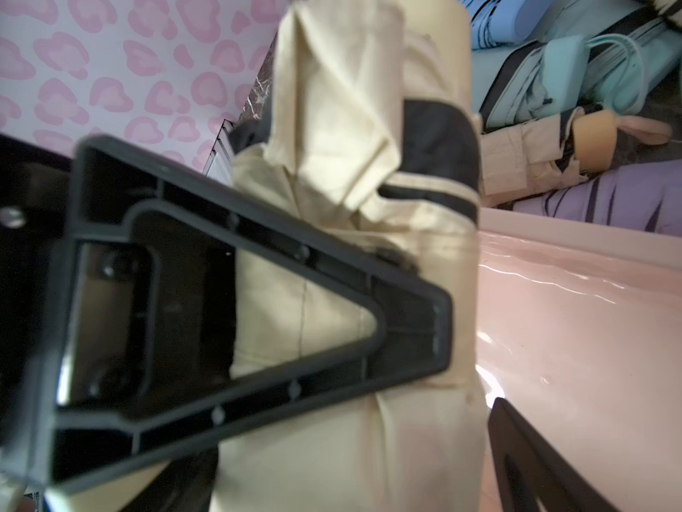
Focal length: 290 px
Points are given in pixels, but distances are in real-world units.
- How far apart, point to point, are the spot at column 498, row 128 and the spot at column 24, row 50?
- approximately 68.9 cm
- how far away is the spot at column 343, row 22 from the camera in this shot
- approximately 5.2 cm
- what is distance between the spot at column 506, row 347 and the spot at column 132, row 49
- approximately 71.4 cm
- I want to know how far the spot at column 498, row 128 is from the camera.
- approximately 24.3 cm
- Need the closer of the spot at column 79, row 122 and the spot at column 506, row 347 to the camera.
- the spot at column 506, row 347
- Quick sanity check: the spot at column 24, row 50 more than 20 cm out from the camera?
- yes
- From the camera's point of view, which is nearer: the spot at column 132, row 49 or the spot at column 500, row 123?
- the spot at column 500, row 123
